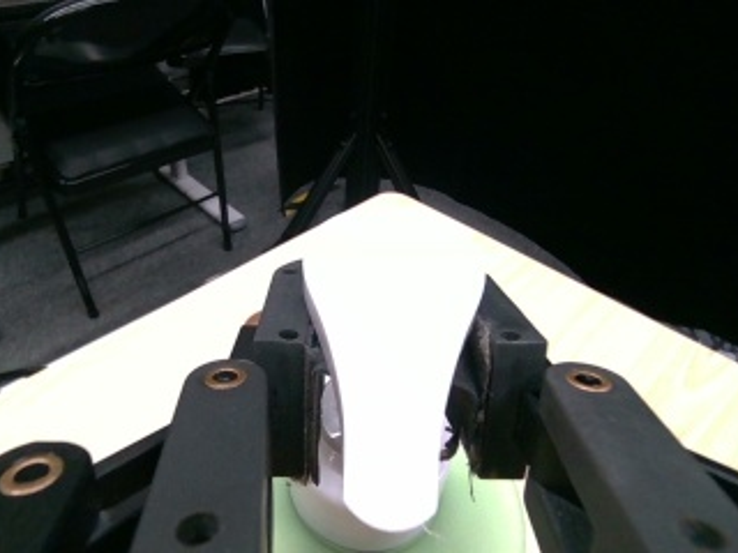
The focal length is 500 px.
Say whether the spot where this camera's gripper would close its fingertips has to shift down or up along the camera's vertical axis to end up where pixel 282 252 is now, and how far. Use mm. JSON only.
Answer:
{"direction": "up", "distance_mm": 31}

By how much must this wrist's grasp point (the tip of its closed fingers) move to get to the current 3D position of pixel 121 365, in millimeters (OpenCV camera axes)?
(-192, 61, 257)

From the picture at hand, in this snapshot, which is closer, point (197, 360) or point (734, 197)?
point (197, 360)

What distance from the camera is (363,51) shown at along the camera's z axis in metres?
1.284

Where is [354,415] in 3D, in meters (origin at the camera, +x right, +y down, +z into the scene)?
(-0.002, 0.022, 0.077)

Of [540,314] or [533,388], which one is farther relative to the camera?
[540,314]

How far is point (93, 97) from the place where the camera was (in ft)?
3.719

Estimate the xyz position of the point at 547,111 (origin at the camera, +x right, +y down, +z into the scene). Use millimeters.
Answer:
(398, -370, 1151)

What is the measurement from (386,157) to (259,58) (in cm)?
116.9

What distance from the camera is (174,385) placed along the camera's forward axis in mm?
361

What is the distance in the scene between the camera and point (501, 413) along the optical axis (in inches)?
3.32

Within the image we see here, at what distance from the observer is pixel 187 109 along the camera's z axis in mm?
1203

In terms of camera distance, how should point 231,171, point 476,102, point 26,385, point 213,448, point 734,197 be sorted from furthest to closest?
point 231,171 > point 476,102 > point 734,197 > point 26,385 > point 213,448

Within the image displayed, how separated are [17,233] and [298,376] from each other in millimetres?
1765

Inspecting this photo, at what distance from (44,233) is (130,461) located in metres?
1.726

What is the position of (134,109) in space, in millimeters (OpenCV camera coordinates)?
(-558, -398, 1151)

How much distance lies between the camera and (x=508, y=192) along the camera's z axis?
1.319m

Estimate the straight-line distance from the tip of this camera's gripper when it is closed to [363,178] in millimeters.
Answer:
1420

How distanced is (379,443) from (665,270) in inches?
49.87

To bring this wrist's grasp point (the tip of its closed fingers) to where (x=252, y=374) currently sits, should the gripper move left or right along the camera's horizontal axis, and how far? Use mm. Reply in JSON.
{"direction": "left", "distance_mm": 18}

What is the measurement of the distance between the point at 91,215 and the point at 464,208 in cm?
118.7

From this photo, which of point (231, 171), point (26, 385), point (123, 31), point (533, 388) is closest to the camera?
point (533, 388)

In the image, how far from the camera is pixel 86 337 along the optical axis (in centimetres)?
119.0

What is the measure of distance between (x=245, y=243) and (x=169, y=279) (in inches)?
10.25

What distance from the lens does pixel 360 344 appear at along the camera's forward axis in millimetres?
81

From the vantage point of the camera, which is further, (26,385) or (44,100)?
(44,100)

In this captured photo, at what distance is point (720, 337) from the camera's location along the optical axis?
3.769ft
